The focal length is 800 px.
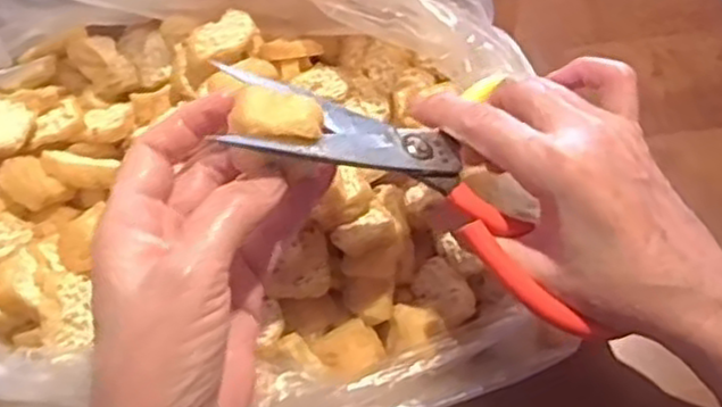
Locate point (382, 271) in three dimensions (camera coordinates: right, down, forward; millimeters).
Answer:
(12, 32, 389)

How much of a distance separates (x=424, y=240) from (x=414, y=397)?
8.4cm

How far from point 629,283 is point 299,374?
0.149m

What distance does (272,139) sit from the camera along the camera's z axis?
30.3 cm

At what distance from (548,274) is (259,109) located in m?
0.132

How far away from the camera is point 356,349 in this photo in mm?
384

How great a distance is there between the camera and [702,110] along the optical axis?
49.1 cm

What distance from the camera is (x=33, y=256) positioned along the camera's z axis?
374 millimetres

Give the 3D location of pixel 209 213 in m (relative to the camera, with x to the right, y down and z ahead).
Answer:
(-0.053, 0.003, 0.293)

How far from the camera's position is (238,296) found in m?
0.331

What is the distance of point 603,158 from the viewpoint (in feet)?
1.019

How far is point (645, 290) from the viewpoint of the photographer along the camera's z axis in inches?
12.19

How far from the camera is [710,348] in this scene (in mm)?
312

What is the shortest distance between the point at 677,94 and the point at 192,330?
357mm

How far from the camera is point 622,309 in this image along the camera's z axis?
1.027 feet

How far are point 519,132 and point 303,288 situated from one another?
0.130 m

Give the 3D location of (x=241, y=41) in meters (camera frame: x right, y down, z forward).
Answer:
(-0.059, -0.082, 0.410)
